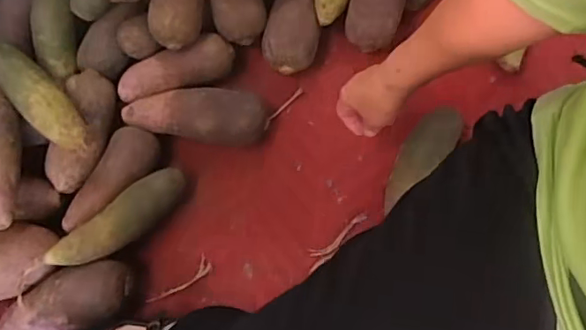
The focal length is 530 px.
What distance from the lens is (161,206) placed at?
687mm

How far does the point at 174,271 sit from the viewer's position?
70.5 centimetres

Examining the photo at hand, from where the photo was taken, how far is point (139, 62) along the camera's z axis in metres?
0.725

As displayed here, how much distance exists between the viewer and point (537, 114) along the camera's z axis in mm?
386

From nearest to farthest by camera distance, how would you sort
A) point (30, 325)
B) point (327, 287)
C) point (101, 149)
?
point (327, 287) < point (30, 325) < point (101, 149)

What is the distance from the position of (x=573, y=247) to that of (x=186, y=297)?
50.9cm

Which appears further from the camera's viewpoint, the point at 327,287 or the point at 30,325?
the point at 30,325

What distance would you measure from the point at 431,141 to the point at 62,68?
1.700ft

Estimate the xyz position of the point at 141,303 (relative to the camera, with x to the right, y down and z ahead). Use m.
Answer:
(-0.195, 0.178, 0.682)

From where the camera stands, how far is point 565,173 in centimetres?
31.7

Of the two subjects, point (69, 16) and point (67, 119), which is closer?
point (67, 119)

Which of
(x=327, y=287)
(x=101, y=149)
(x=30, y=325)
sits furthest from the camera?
(x=101, y=149)

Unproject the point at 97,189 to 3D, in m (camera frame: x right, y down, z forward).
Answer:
(-0.259, 0.032, 0.698)

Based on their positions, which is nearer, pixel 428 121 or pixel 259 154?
pixel 428 121

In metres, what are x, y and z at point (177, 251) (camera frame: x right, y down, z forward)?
(-0.156, 0.117, 0.716)

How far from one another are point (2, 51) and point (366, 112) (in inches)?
19.06

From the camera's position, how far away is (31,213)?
0.693m

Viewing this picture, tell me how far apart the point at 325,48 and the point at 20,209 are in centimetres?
46.8

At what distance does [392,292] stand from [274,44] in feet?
1.505

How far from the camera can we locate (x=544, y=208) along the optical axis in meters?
0.339

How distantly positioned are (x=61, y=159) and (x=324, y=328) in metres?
0.502

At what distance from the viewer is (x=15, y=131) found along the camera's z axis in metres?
0.660

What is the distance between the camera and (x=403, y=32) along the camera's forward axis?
0.792m
